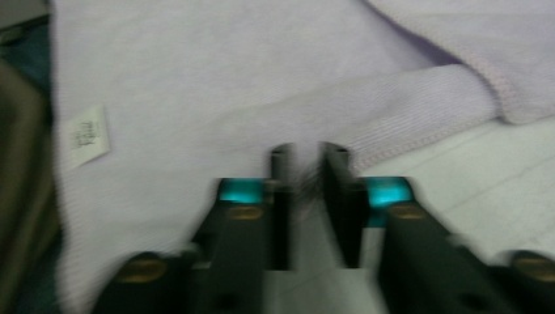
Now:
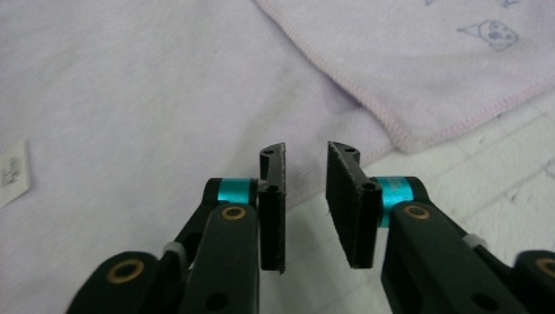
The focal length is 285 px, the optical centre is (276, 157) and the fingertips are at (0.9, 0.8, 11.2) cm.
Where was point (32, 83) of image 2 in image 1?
[102, 51]
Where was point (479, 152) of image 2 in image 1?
out of view
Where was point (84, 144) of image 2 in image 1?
[155, 110]
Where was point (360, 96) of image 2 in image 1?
[468, 57]
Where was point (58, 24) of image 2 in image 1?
out of view
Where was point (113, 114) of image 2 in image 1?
[182, 81]
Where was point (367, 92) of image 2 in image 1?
[477, 53]
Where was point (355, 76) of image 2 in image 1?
[458, 36]
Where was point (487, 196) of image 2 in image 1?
out of view
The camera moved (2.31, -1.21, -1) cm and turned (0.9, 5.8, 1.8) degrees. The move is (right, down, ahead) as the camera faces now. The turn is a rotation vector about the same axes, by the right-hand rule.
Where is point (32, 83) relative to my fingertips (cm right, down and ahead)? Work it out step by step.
In image 1: (102, 51)
Lens distortion: small
With the camera's turn undone = (102, 51) rotated by (-0.9, -5.8, -1.8) degrees = (57, 55)
Disparity in y = 55 - 83 = -28 px
Pixels from centre = 55 - 157 = -102 px
Depth = (focal length · move down - pixels from centre · move ahead) / disparity = (285 · (-1.21) - (-102) · (-1)) / (-28) = (-344.85 - 102) / (-28) = -446.85 / (-28) = 16.0 cm
Right of the camera ≈ -13.9 cm
Down from the camera ≈ -4.2 cm
Offset = (right, down, depth) - fingertips = (-13.9, -4.2, 16.0) - (0.9, 0.8, 11.2) = (-14.8, -5.0, 4.8) cm
Between the fingers? no
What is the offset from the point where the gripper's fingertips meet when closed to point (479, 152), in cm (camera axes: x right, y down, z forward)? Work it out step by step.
In image 1: out of view, so can't triangulate
Depth by eye ≈ 13.1 cm
Right of the camera ≈ 9.5 cm
Down from the camera ≈ -0.2 cm
Offset = (right, down, depth) - fingertips = (9.5, -0.2, 13.1) - (0.9, 0.8, 11.2) = (8.6, -1.0, 1.9) cm
Between the fingers? no
